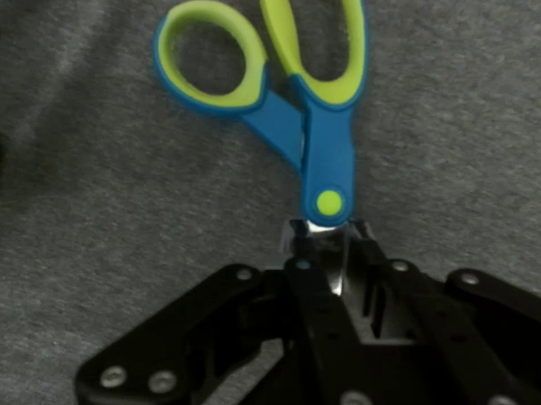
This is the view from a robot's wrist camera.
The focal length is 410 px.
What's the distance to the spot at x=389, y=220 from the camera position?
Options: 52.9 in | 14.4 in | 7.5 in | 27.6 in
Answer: 7.5 in
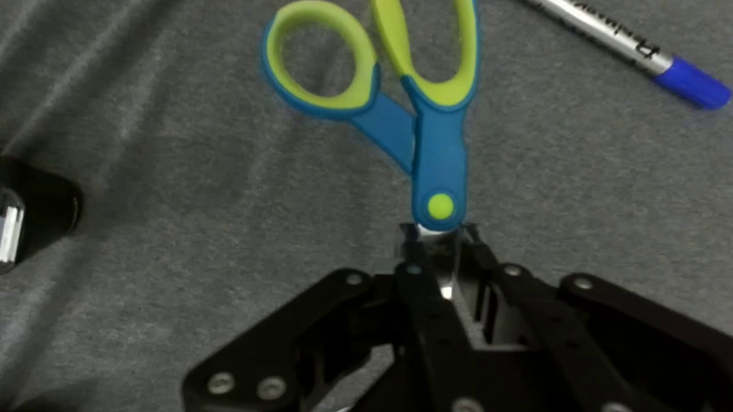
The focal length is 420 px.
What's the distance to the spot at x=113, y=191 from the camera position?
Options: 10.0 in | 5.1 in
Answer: 10.0 in
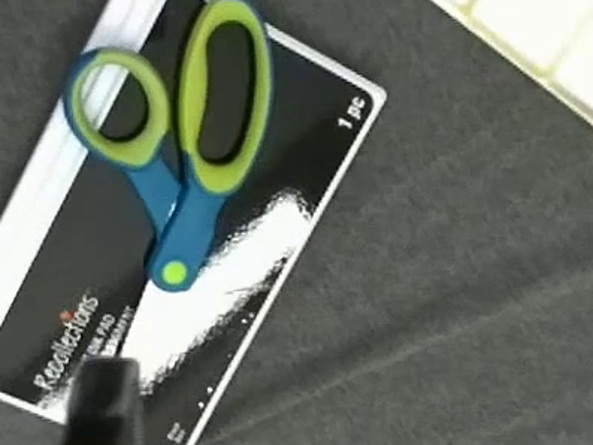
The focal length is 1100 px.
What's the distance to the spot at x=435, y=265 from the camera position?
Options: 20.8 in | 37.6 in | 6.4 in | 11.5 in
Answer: 20.8 in
